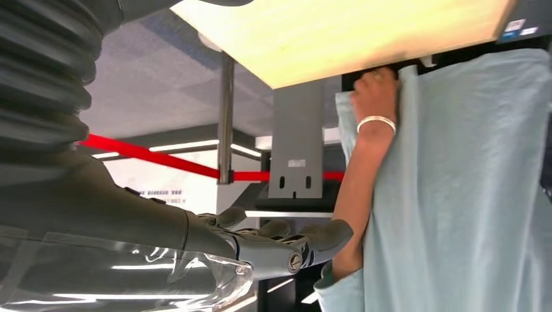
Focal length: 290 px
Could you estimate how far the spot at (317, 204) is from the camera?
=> The spot at (317, 204) sits 98.9 cm from the camera.
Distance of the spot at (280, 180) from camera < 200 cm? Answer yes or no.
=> Yes.
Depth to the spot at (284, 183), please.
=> The picture puts the spot at (284, 183) at a depth of 105.3 cm.
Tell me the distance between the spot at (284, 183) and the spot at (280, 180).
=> In the real scene, the spot at (284, 183) and the spot at (280, 180) are separated by 1.8 cm, point to point.
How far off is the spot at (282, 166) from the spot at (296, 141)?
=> The spot at (296, 141) and the spot at (282, 166) sit about 10.7 cm from each other.
